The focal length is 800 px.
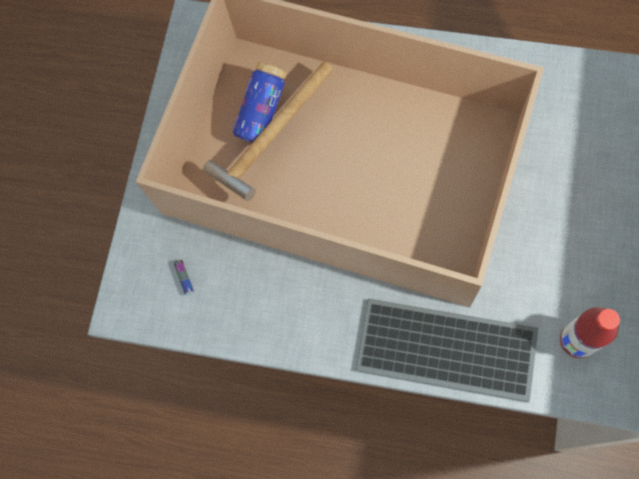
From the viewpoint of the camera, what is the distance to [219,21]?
1492 millimetres

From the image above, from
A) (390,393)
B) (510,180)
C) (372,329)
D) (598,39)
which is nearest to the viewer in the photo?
(510,180)

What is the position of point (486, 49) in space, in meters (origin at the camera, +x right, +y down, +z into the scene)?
(0.326, -0.373, 1.570)

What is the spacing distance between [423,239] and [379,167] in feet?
0.54

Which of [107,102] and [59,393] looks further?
[107,102]

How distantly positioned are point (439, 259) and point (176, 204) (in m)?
0.48

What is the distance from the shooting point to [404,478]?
2.01 meters

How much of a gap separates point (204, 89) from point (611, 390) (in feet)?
2.99

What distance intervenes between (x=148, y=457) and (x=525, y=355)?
1119mm

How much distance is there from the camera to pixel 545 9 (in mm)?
2361

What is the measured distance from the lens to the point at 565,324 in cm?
140.7

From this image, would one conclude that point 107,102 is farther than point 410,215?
Yes

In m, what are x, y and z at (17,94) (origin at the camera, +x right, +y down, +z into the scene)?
(-0.905, -0.435, 2.405)

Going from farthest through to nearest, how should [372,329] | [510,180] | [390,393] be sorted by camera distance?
[390,393] → [372,329] → [510,180]

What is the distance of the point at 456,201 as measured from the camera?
148.2 centimetres

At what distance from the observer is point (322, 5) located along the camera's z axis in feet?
7.93

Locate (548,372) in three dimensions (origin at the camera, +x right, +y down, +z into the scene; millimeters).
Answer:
(396, 230, 1385)

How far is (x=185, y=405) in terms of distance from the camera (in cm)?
210.5

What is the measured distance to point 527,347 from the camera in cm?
138.3

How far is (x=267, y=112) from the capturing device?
1479 mm

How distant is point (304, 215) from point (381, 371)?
0.32 m

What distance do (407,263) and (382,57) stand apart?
1.419ft
